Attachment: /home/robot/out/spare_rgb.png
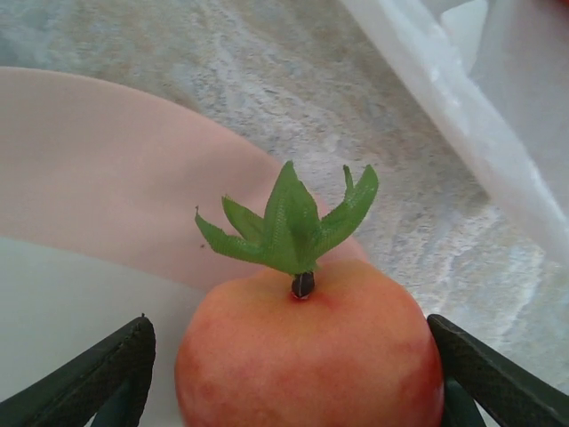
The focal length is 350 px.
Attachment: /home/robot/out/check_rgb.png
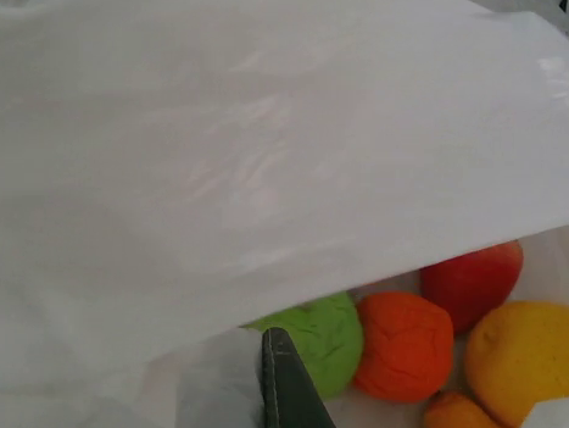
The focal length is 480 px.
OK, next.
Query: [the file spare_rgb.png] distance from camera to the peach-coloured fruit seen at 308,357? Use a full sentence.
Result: Along the camera's viewing axis, the peach-coloured fruit seen at 308,357 is 6.9 centimetres out.
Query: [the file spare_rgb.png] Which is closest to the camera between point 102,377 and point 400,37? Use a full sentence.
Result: For point 102,377 versus point 400,37, closer to the camera is point 102,377.
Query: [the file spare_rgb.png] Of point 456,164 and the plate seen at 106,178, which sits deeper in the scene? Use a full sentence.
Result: Checking point 456,164 against the plate seen at 106,178, the farther from the camera turns out to be point 456,164.
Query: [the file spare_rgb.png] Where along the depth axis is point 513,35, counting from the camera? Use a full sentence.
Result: The z-distance from the camera to point 513,35 is 12.7 centimetres.
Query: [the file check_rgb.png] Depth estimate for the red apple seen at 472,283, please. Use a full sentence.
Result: The picture puts the red apple seen at 472,283 at a depth of 29.9 centimetres.
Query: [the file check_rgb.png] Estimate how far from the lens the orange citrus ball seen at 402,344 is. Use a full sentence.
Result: Seen from the camera, the orange citrus ball seen at 402,344 lies at a depth of 25.6 centimetres.
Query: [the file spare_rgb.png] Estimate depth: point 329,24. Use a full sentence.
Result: The depth of point 329,24 is 11.9 centimetres.
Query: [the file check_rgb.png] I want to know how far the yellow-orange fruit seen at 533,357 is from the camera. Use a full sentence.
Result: The depth of the yellow-orange fruit seen at 533,357 is 27.7 centimetres.
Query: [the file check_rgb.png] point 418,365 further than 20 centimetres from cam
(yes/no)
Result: yes
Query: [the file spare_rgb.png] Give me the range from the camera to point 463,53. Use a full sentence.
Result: The picture puts point 463,53 at a depth of 12.5 centimetres.
